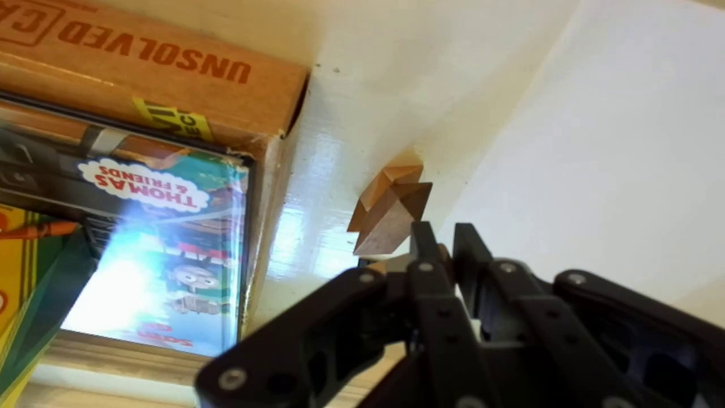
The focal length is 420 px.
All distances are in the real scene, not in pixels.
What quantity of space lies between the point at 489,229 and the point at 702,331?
0.650ft

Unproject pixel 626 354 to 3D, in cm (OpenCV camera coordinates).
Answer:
(6.9, 3.9, 11.0)

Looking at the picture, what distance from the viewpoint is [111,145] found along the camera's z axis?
175mm

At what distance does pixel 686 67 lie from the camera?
19.0cm

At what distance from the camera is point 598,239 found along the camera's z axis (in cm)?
29.1

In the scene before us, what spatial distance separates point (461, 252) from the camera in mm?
153

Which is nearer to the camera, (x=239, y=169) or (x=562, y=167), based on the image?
(x=239, y=169)

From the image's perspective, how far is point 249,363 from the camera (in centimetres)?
8.7

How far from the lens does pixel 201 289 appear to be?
0.883 feet

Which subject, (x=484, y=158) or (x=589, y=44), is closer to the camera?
(x=589, y=44)

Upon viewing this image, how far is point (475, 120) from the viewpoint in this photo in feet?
0.732

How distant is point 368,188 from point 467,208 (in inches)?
2.72

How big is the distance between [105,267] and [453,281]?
0.222 metres

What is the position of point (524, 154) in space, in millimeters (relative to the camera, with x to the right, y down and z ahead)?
(91, -29, 238)

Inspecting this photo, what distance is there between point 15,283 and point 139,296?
93mm

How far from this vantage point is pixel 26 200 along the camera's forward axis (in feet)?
0.694

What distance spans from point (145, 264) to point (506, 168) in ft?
0.738

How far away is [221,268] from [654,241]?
0.945 ft

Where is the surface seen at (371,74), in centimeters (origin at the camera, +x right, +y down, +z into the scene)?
(0.3, -6.5, 20.7)

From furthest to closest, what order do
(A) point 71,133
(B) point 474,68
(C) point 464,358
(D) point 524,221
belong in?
1. (D) point 524,221
2. (B) point 474,68
3. (A) point 71,133
4. (C) point 464,358

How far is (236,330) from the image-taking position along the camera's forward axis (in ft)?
1.033

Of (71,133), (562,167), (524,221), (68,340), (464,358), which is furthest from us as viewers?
(68,340)

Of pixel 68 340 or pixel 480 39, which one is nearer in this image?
pixel 480 39
